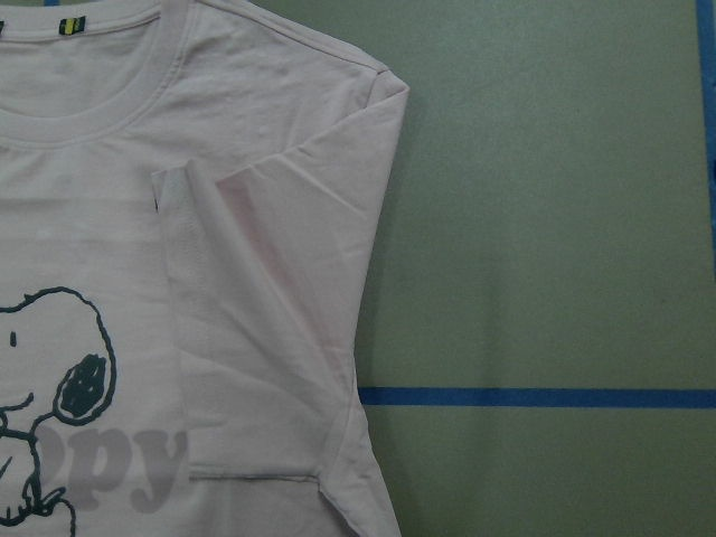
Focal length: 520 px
Question: In the actual world, pixel (245, 237) is how far from pixel (129, 401)? No need to be exact. Spell it out.
Answer: Eleven centimetres.

Question: In the actual world, pixel (464, 305) is how far from pixel (550, 126)? No need to be exact. Spell it out.
Answer: Twelve centimetres.

Question: In the actual world, pixel (0, 264) is how far from pixel (313, 116)? No need to be exact. Spell it out.
Answer: Twenty-one centimetres.

Question: Tell me the distance from the camera to pixel (464, 305). No need to be exact. Spell it out.
Answer: Twenty-nine centimetres.

Question: depth from camera for pixel (550, 126)
No need to be exact. Spell it out.
Answer: Thirty centimetres.

Question: What's the distance from my viewpoint to pixel (0, 264)? No need to be exact. Spell it out.
Answer: Thirty-one centimetres.

Question: What depth would a depth sensor at the camera report for pixel (122, 339)? No need to be exact. Spell it out.
Answer: Thirty centimetres.

